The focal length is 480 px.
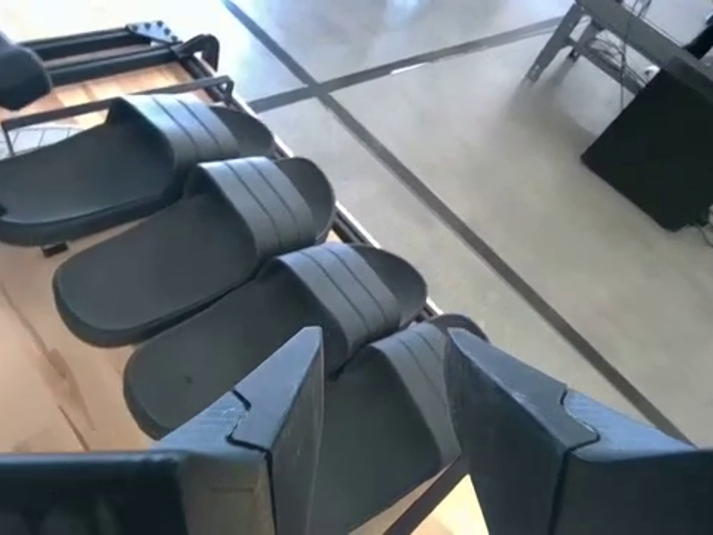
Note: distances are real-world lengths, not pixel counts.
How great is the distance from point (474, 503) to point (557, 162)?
2.308m

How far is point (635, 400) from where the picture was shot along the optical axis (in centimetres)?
173.8

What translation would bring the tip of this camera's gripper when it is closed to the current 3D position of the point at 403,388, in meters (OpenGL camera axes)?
(0.021, -0.059, -0.200)

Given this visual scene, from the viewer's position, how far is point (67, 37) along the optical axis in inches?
26.03

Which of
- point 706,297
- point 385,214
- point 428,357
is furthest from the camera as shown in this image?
point 706,297

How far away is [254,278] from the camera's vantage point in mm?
352

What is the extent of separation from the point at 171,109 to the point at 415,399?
0.309 m

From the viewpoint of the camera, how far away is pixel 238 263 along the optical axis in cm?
35.3

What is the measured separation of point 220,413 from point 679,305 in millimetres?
2495

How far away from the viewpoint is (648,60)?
8.446 ft

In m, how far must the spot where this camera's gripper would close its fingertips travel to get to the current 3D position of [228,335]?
0.236

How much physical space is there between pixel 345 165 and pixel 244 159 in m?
1.627

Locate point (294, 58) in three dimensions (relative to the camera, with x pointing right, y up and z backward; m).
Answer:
(-0.298, 1.006, -2.316)

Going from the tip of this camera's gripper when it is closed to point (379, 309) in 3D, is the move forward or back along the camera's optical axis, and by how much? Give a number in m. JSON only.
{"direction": "forward", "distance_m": 0.244}

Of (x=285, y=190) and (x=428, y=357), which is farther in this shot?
(x=285, y=190)

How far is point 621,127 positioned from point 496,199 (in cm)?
73.8

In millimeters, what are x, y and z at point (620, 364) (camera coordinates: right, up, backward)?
(988, -365, -1813)

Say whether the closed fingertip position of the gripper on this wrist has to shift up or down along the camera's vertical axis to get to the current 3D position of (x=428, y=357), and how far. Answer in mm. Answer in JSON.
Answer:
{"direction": "down", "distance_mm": 44}

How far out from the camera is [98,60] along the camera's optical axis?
0.661m

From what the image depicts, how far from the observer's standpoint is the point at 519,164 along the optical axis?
2.346m

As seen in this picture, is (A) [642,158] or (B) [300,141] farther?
(A) [642,158]

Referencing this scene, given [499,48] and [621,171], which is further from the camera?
[499,48]

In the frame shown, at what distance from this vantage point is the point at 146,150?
0.395 meters

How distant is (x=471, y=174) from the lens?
219.8 cm

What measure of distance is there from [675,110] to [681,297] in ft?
2.697

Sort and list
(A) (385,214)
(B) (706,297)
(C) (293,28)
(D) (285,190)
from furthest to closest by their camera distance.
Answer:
(C) (293,28) → (B) (706,297) → (A) (385,214) → (D) (285,190)

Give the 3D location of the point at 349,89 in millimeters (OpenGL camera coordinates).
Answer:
(-32, 847, -2300)
